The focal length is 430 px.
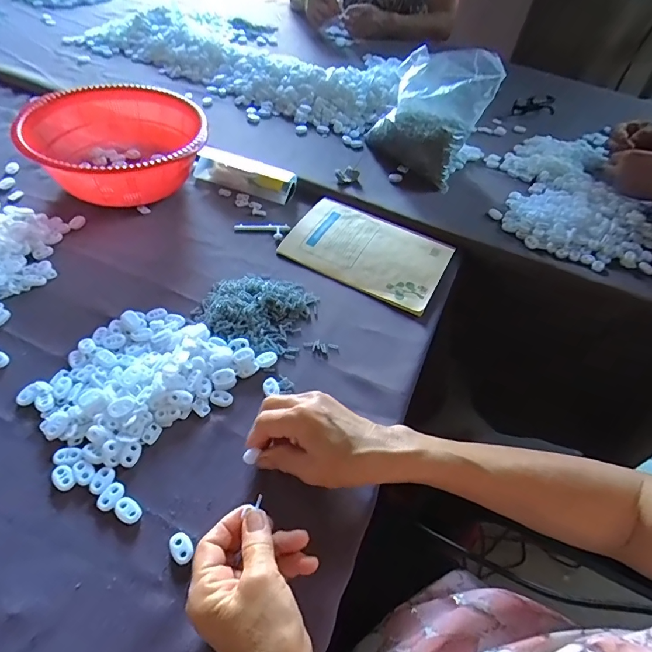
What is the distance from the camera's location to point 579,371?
71.2 centimetres

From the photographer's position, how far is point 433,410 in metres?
0.907

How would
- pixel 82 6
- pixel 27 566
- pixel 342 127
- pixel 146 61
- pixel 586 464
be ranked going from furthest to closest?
pixel 82 6
pixel 146 61
pixel 342 127
pixel 586 464
pixel 27 566

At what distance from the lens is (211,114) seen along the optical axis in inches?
31.46

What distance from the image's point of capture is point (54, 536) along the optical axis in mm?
326

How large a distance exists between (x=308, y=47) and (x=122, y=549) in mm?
1235

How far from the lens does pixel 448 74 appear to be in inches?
27.94

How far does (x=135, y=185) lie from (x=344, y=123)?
1.402 feet

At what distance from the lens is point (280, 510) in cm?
35.9

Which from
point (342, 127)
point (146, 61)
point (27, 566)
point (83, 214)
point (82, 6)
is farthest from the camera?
point (82, 6)

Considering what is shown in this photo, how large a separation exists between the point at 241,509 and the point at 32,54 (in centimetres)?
108.5

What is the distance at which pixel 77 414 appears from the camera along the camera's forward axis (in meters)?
0.381

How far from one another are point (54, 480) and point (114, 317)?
18.1 centimetres

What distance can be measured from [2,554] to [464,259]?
0.620 m

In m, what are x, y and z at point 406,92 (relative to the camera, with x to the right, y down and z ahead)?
(0.137, -0.398, 0.725)

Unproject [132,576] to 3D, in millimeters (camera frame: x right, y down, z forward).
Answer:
(-143, 186, 315)

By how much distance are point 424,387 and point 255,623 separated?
67.5 cm

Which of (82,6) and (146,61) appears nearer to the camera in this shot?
(146,61)

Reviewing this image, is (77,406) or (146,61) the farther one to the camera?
(146,61)

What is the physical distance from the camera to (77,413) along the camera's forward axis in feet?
1.251

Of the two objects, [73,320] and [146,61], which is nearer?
[73,320]

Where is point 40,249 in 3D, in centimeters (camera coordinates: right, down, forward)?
(-35.4, -9.5, 52.7)

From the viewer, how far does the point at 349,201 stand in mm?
656
